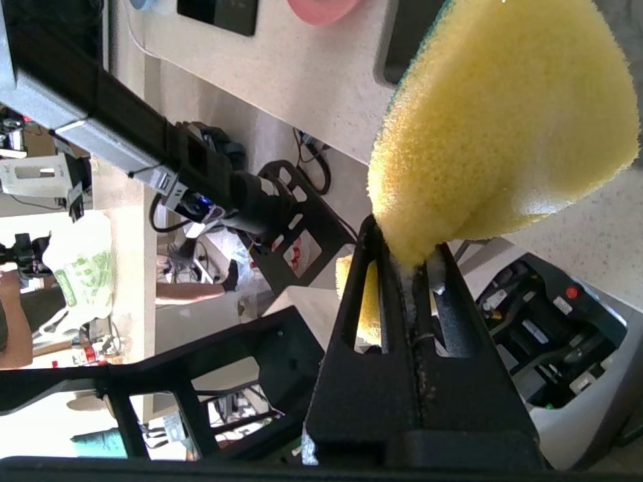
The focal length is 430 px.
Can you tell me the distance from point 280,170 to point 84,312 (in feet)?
3.972

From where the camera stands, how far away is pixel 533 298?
1.055 m

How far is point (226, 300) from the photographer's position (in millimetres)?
2247

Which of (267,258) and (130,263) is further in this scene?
(130,263)

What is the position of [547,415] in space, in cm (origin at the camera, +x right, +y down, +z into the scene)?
(56.0, 43.4, 102.4)

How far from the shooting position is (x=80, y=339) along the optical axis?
1755 millimetres

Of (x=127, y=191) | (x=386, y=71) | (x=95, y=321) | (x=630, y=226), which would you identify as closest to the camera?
(x=630, y=226)

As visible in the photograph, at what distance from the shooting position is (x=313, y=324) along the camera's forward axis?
1.138 feet

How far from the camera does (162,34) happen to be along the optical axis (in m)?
0.992

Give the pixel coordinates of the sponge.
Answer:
(502, 120)

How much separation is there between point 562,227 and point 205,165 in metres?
0.406

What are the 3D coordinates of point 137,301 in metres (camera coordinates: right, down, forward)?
(-0.590, 0.194, 1.434)

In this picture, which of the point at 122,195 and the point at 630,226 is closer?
the point at 630,226

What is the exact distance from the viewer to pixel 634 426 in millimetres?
952

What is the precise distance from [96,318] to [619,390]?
5.567 ft

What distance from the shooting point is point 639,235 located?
0.323 m

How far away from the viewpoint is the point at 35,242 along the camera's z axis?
181.9cm

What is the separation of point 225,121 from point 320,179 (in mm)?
823
